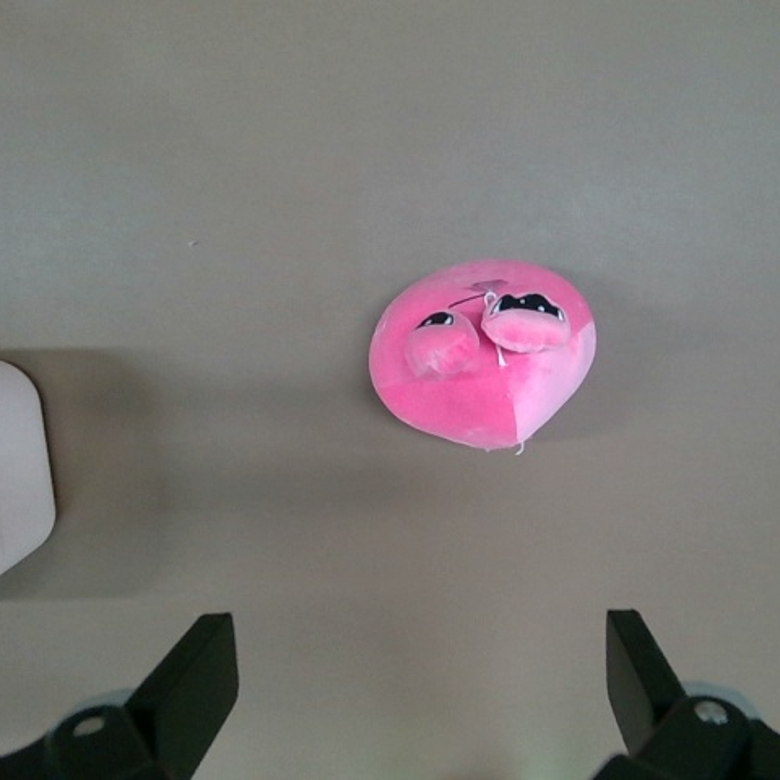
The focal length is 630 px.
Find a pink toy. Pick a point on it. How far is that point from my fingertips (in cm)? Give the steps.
Where the fingertips would meet: at (422, 621), depth: about 16.4 cm
Pink toy: at (483, 348), depth: about 44.0 cm
Forward = object depth - fingertip depth = 44.0 - 16.4 = 27.6 cm
Right of the fingertips: about 2.4 cm
Down from the fingertips: about -9.0 cm
Distance = sqrt(forward^2 + right^2 + down^2) = sqrt(27.6^2 + 2.4^2 + (-9.0)^2) = 29.1 cm
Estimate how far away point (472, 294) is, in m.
0.467
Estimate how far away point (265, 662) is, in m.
0.650
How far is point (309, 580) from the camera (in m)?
0.634
